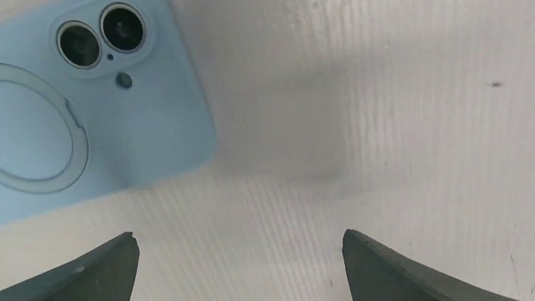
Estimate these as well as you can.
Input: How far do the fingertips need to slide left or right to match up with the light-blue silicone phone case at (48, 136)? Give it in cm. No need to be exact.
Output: 8 centimetres to the left to line up with the light-blue silicone phone case at (48, 136).
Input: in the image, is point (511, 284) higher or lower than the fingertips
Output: Point (511, 284) is lower in the image.
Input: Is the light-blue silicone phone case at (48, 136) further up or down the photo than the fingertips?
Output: In the photo, the light-blue silicone phone case at (48, 136) appears further up.
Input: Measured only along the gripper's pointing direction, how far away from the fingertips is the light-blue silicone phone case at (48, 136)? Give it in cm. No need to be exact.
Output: Approx. 4 centimetres.
